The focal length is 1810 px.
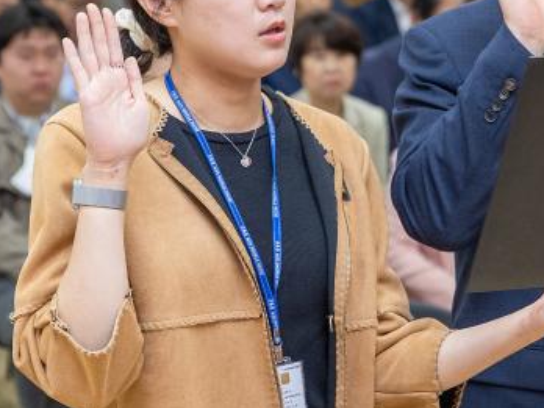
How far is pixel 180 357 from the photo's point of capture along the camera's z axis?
1.85 meters

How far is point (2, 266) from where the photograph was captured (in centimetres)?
494

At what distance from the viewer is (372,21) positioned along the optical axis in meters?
8.29

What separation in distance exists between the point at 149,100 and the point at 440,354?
42 centimetres

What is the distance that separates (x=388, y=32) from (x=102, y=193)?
6.58 meters

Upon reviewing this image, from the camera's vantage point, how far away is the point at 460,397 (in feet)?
6.57

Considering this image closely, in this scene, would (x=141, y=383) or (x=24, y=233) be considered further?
(x=24, y=233)

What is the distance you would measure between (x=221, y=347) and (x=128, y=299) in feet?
0.43

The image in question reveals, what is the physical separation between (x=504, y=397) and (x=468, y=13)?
432mm

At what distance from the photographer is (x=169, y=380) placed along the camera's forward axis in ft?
6.07

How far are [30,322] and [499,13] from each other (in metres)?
0.62

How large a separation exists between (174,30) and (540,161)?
1.43 ft

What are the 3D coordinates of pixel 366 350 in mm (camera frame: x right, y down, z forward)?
(102, 157, 1952)

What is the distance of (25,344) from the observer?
6.05 feet

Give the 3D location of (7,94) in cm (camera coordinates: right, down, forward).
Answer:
(-75, -31, 518)

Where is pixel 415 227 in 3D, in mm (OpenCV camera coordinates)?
(148, 24, 1879)

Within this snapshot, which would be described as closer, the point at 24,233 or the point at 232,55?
the point at 232,55

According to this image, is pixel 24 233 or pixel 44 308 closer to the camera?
pixel 44 308

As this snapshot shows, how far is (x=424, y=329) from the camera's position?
2.01 m

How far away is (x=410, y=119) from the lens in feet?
6.48

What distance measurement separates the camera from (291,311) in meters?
1.91
